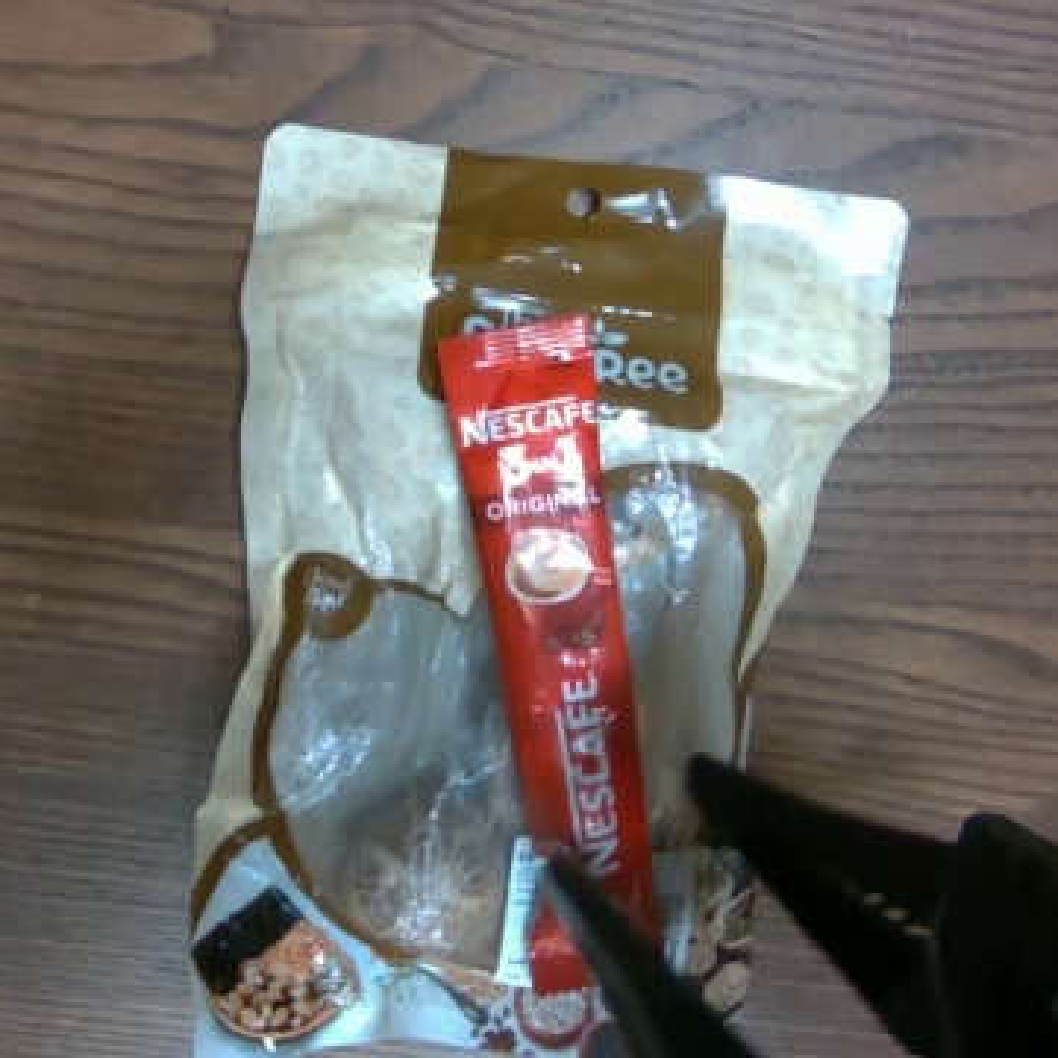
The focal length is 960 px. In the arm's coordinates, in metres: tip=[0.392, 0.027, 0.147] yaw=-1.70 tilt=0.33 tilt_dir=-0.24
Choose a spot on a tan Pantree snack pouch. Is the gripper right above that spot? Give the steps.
Tan Pantree snack pouch: at (427, 245)
Going straight down, the gripper lands at: (396, 602)
Gap right in the picture ≈ 0.006 m
Gap up in the picture ≈ 0.083 m
Picture right, in the arm's axes = (cos(yaw), sin(yaw)) = (cos(-1.70), sin(-1.70)) = (-0.129, -0.992)
Picture up, in the arm's axes = (-sin(yaw), cos(yaw)) = (0.992, -0.129)
Move = gap right × picture right + gap up × picture up = 0.006 × (-0.129, -0.992) + 0.083 × (0.992, -0.129) = (0.082, -0.017) m
Goal = tip + move = (0.392, 0.027) + (0.082, -0.017) = (0.474, 0.010) m
Distance to move = √(0.082² + (-0.017)²) = 0.084 m
Lined up (within 0.02 m)? 0.084 ≥ 0.02, so no
